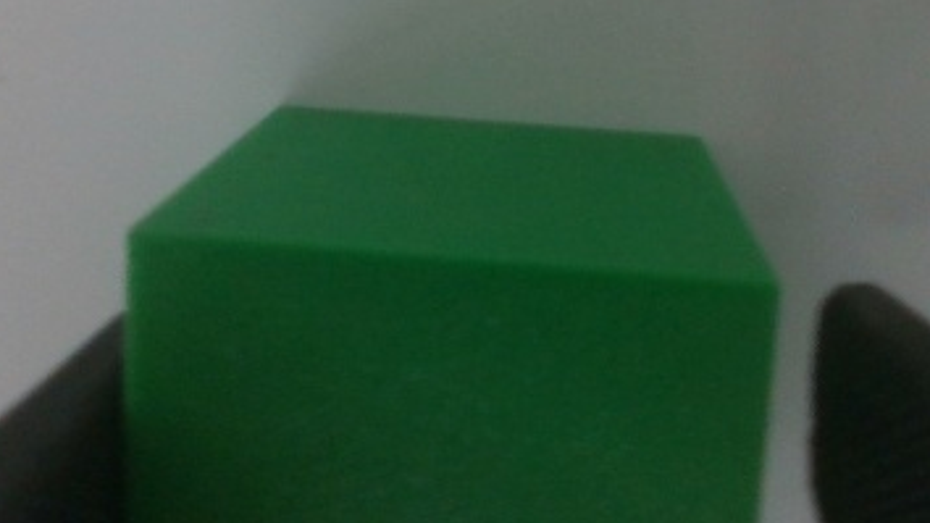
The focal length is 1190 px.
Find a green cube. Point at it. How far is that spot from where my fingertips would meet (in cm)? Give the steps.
Where the fingertips would meet: at (508, 400), depth ≈ 11.9 cm
Green cube: at (450, 316), depth ≈ 9.7 cm
Ahead = object depth - fingertip depth = 9.7 - 11.9 = -2.2 cm
Right of the fingertips ≈ -0.6 cm
Down from the fingertips ≈ -1.3 cm
Straight-line distance = √(ahead² + right² + down²) = √((-2.2)² + (-0.6)² + (-1.3)²) = 2.6 cm
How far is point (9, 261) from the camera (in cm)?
16.2
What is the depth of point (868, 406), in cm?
10.4
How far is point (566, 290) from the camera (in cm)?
9.7
